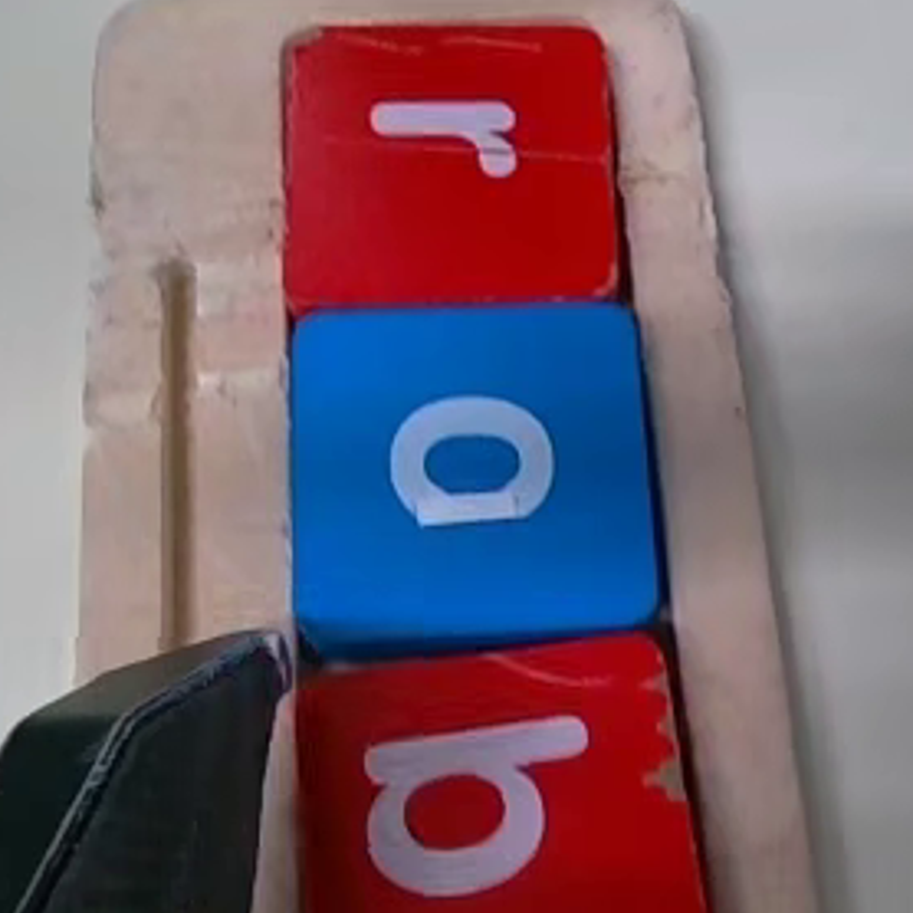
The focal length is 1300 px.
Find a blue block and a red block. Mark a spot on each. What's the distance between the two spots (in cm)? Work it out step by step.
Blue block: pixel (471, 438), depth ~ 11.8 cm
Red block: pixel (507, 888), depth ~ 10.4 cm
Offset in the image plane ~ 3.8 cm
Depth offset = 11.8 - 10.4 = 1.4 cm
Straight-line distance = sqrt(offset in the image plane**2 + depth offset**2) = sqrt(3.8**2 + 1.4**2) = 4.0 cm
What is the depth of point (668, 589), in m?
0.12
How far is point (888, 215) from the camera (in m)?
0.14
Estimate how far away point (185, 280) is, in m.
0.13
